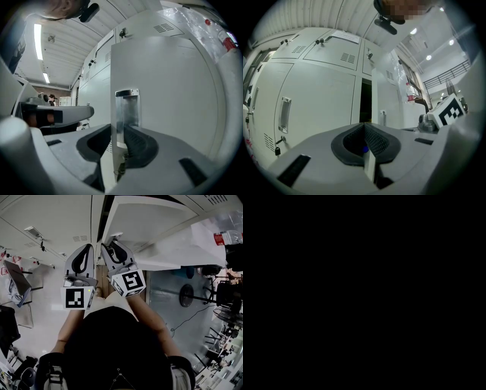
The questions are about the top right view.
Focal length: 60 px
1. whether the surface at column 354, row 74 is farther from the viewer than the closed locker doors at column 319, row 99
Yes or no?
Yes
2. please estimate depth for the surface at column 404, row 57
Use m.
3.166
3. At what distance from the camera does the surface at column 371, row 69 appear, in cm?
30.0
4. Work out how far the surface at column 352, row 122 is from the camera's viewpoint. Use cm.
18.0
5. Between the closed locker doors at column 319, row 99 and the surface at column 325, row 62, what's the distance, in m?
0.158
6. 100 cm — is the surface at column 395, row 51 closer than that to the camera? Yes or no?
No
